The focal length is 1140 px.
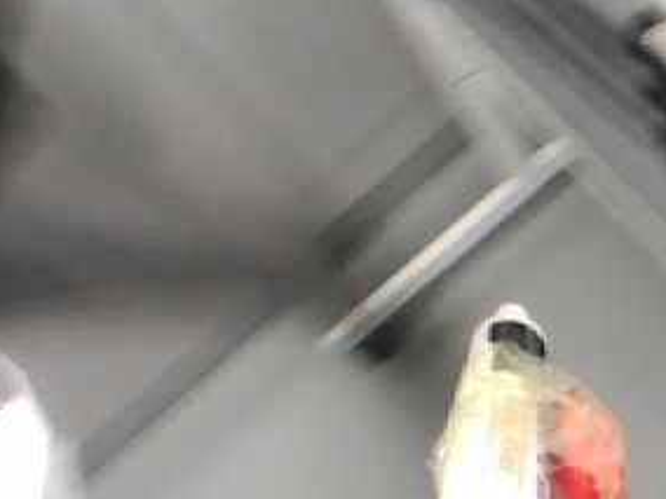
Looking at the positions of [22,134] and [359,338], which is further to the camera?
[359,338]

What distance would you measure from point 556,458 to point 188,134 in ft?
3.452

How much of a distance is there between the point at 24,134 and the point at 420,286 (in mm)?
1098

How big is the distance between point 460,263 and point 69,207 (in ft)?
3.903

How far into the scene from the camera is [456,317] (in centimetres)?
134.0

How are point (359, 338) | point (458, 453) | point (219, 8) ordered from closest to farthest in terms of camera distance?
point (458, 453), point (219, 8), point (359, 338)

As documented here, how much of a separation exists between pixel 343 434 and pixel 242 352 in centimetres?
19.3

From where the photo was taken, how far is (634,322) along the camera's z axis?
1232mm

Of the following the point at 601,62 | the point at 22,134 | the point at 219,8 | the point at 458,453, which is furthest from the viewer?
the point at 219,8

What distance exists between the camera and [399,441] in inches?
51.22

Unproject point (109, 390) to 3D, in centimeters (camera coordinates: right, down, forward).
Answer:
(-25.4, 16.3, 135.9)

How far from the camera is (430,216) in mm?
1399

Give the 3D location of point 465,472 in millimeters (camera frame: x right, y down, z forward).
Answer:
(16, 26, 135)

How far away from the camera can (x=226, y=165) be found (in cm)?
122.4

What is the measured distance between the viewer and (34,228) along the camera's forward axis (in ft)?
0.641

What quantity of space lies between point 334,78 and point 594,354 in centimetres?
40.8

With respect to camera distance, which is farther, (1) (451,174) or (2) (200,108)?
(1) (451,174)

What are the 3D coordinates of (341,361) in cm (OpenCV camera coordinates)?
(0.9, 13.5, 138.5)

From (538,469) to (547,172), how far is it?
3.844ft

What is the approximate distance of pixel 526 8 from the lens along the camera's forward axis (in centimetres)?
63.5

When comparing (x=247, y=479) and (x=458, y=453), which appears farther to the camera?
(x=247, y=479)

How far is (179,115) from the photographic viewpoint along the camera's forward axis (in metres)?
1.151

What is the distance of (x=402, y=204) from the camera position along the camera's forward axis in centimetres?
141.1
